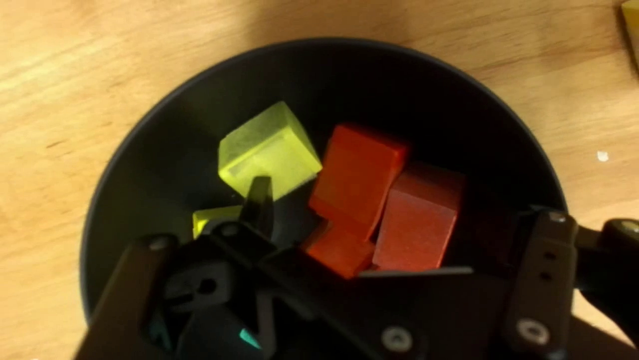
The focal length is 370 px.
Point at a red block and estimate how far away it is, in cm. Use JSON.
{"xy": [427, 190], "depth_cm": 15.1}
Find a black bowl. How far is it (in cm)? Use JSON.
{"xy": [369, 83], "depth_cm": 14.6}
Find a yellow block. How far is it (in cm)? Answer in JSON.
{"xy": [267, 149], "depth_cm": 15.1}
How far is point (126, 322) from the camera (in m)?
0.077
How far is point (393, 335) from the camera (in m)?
0.069
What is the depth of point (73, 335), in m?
0.228
